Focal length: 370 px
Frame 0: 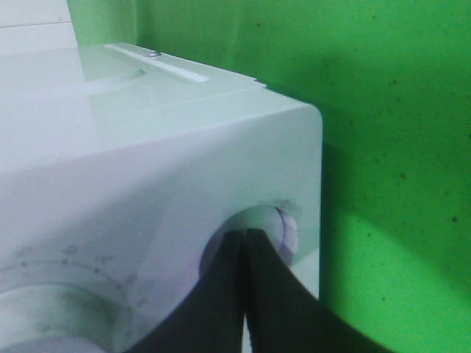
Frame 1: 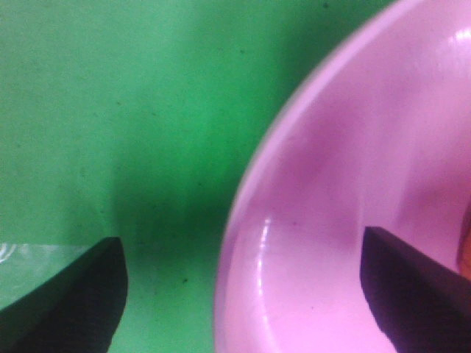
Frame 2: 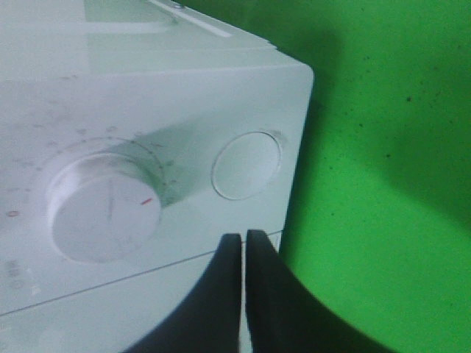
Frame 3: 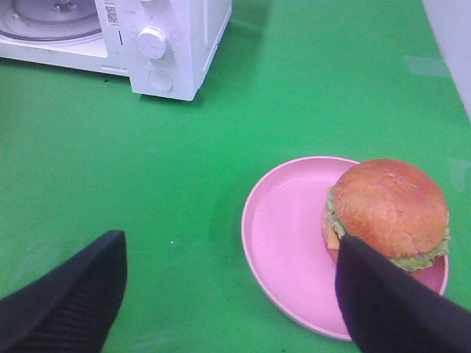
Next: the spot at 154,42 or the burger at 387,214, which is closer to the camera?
burger at 387,214
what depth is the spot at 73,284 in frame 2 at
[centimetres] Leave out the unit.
15.5
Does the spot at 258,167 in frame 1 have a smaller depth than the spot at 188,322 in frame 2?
no
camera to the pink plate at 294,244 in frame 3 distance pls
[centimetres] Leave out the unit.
38.3
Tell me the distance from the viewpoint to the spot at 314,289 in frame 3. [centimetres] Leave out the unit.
35.2
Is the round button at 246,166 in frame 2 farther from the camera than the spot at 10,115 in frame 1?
yes
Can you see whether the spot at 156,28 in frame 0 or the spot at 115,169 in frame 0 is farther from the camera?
spot at 156,28 in frame 0
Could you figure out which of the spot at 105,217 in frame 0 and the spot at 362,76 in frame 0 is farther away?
spot at 362,76 in frame 0
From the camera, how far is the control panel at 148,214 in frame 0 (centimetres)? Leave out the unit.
9.4
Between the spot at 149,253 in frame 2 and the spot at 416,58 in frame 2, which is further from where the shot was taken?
spot at 149,253 in frame 2
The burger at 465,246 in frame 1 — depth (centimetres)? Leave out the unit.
13.9
